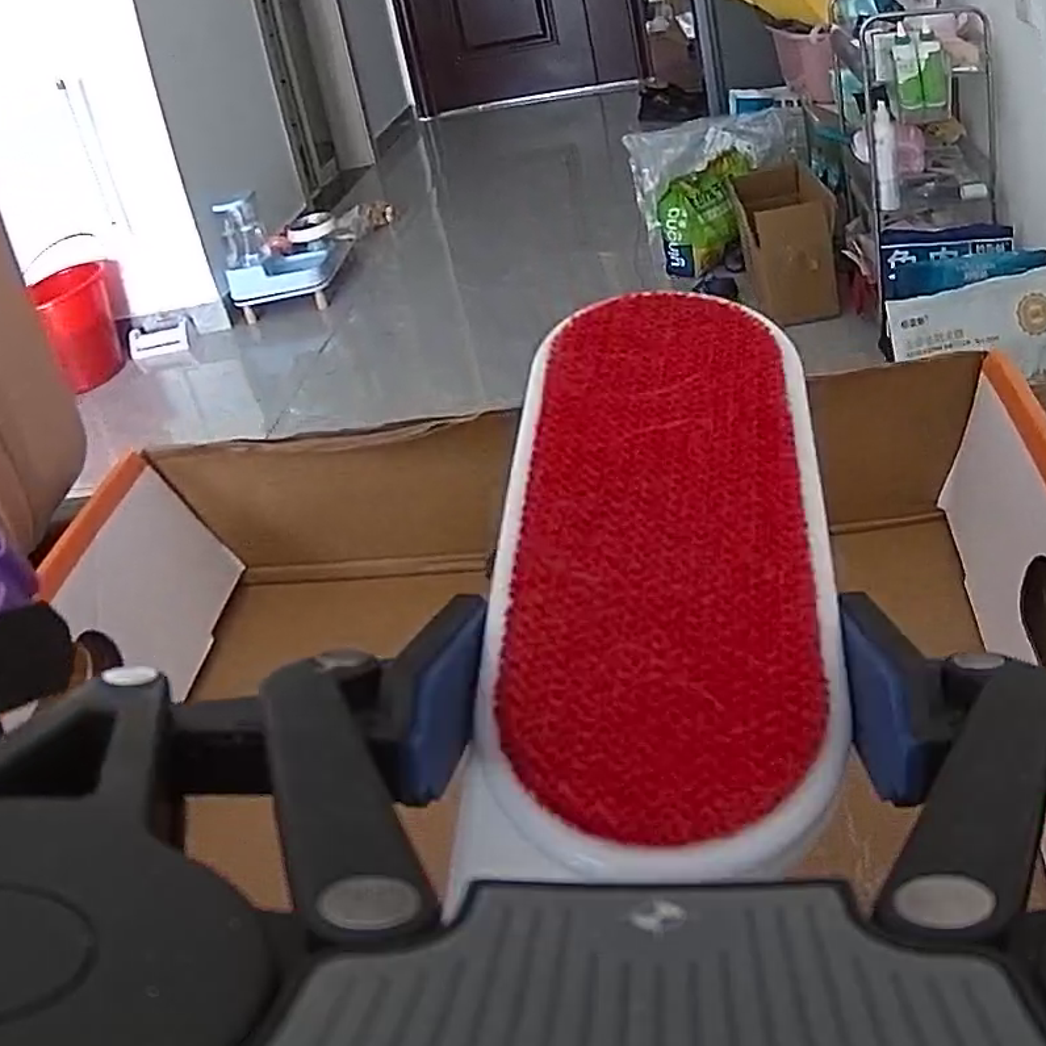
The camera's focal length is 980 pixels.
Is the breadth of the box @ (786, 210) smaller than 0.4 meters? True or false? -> True
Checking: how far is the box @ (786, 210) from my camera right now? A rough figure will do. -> Approximately 2.0 meters
